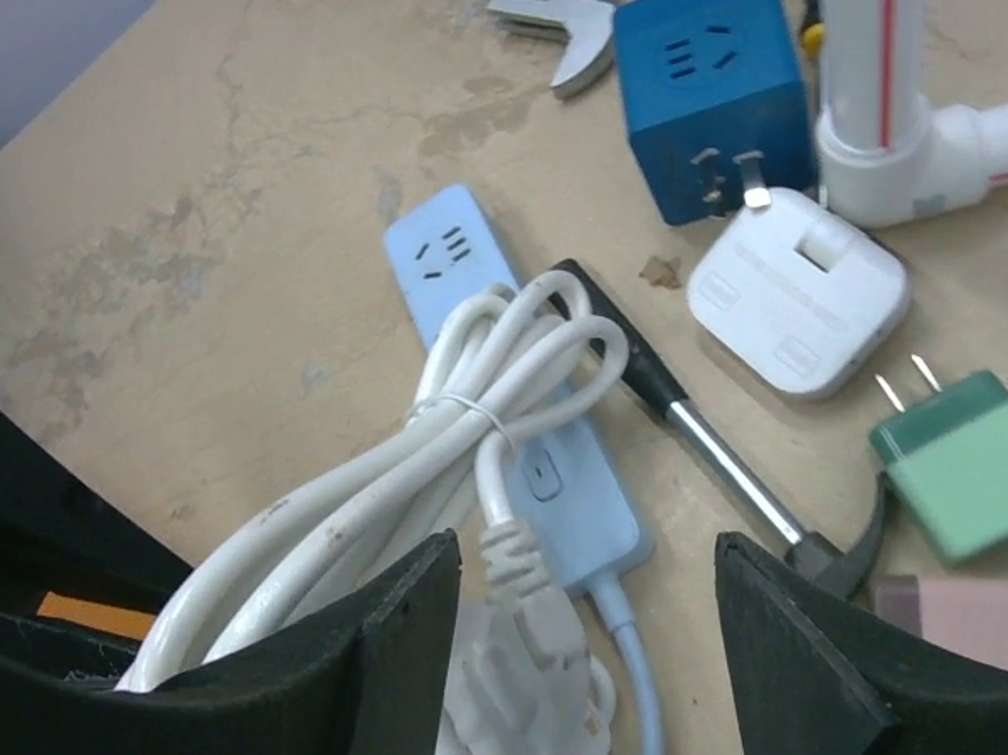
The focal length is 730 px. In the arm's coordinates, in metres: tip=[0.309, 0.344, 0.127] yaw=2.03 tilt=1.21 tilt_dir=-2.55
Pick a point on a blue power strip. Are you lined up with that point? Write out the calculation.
Blue power strip: pixel (443, 248)
Where the gripper would land if it went straight down: (697, 606)
Offset right in the picture ~ -0.090 m
Offset up in the picture ~ 0.139 m
Picture right, in the arm's axes = (cos(yaw), sin(yaw)) = (cos(2.03), sin(2.03)) = (-0.443, 0.896)
Picture up, in the arm's axes = (-sin(yaw), cos(yaw)) = (-0.896, -0.443)
Move = offset right * picture right + offset up * picture up = -0.090 * (-0.443, 0.896) + 0.139 * (-0.896, -0.443) = (-0.085, -0.142) m
New position = tip + move = (0.309, 0.344) + (-0.085, -0.142) = (0.224, 0.202) m
Length of the move = sqrt((-0.085)**2 + (-0.142)**2) = 0.165 m
Lined up (within 0.02 m)? 0.165 >= 0.02, so no
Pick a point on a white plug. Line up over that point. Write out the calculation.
White plug: pixel (800, 290)
Where the gripper would land if it went straight down: (697, 606)
Offset right in the picture ~ 0.045 m
Offset up in the picture ~ 0.097 m
Picture right, in the arm's axes = (cos(yaw), sin(yaw)) = (cos(2.03), sin(2.03)) = (-0.443, 0.896)
Picture up, in the arm's axes = (-sin(yaw), cos(yaw)) = (-0.896, -0.443)
Move = offset right * picture right + offset up * picture up = 0.045 * (-0.443, 0.896) + 0.097 * (-0.896, -0.443) = (-0.107, -0.003) m
New position = tip + move = (0.309, 0.344) + (-0.107, -0.003) = (0.202, 0.341) m
Length of the move = sqrt((-0.107)**2 + (-0.003)**2) = 0.107 m
Lined up before moving (within 0.02 m)? 0.107 >= 0.02, so no
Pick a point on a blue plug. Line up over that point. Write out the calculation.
Blue plug: pixel (710, 74)
Where the gripper would land if it went straight down: (697, 606)
Offset right in the picture ~ 0.027 m
Offset up in the picture ~ 0.160 m
Picture right, in the arm's axes = (cos(yaw), sin(yaw)) = (cos(2.03), sin(2.03)) = (-0.443, 0.896)
Picture up, in the arm's axes = (-sin(yaw), cos(yaw)) = (-0.896, -0.443)
Move = offset right * picture right + offset up * picture up = 0.027 * (-0.443, 0.896) + 0.160 * (-0.896, -0.443) = (-0.155, -0.047) m
New position = tip + move = (0.309, 0.344) + (-0.155, -0.047) = (0.154, 0.297) m
Length of the move = sqrt((-0.155)**2 + (-0.047)**2) = 0.162 m
Lined up before moving (within 0.02 m)? 0.162 >= 0.02, so no
